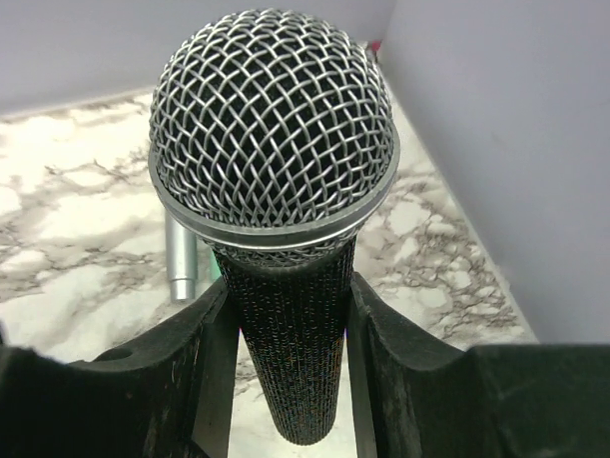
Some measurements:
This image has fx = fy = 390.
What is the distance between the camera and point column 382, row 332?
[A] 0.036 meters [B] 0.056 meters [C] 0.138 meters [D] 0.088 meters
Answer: [D] 0.088 meters
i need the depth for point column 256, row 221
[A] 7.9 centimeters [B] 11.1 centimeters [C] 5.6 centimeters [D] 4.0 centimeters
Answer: [A] 7.9 centimeters
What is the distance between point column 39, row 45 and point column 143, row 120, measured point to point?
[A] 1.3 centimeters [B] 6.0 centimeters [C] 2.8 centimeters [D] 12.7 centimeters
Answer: [D] 12.7 centimeters
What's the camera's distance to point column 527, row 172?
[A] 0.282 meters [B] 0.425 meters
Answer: [B] 0.425 meters
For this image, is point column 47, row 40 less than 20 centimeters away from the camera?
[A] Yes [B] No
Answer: [B] No
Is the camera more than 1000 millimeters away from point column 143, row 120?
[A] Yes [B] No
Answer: [B] No
